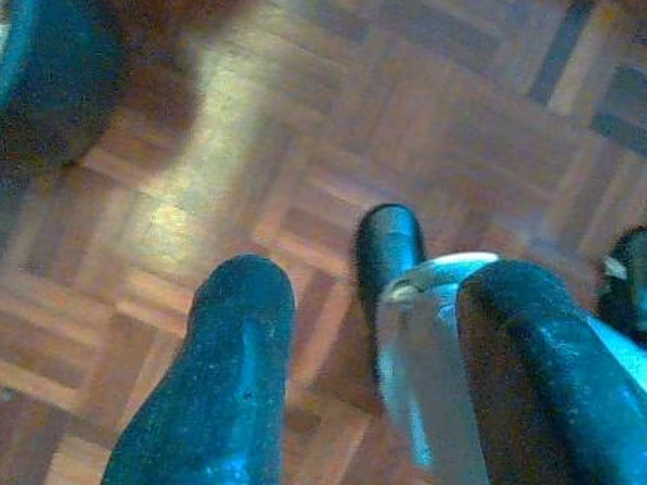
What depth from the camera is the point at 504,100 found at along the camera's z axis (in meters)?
0.613

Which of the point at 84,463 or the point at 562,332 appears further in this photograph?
the point at 84,463

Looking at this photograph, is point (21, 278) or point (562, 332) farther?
point (21, 278)

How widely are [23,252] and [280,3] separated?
0.366 metres

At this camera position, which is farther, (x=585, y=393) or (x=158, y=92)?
(x=158, y=92)

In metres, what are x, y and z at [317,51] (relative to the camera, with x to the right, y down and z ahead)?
(-0.006, -0.191, 0.601)

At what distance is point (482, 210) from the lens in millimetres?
626

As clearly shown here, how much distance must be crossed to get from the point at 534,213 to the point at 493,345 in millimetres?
582

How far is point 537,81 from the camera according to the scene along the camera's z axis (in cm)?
61.3

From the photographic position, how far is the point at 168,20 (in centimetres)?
59.4

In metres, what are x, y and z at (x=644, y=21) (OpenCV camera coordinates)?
(0.333, -0.229, 0.614)

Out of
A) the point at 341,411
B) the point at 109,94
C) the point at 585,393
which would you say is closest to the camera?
the point at 585,393

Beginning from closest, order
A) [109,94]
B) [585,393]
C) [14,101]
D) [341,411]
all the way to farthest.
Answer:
[585,393] < [14,101] < [109,94] < [341,411]

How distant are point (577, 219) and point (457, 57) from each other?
214 mm

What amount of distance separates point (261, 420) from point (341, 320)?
1.879 feet

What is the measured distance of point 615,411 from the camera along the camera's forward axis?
60 mm

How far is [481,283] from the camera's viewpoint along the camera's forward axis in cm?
9.3

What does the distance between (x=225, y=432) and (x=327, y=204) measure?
0.563 metres

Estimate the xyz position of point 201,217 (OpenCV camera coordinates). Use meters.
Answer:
(-0.126, -0.025, 0.616)

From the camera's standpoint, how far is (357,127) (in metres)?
0.611

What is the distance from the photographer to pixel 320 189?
24.26 inches

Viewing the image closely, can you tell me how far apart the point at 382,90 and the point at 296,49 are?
95 millimetres

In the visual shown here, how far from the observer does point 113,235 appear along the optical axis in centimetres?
61.7
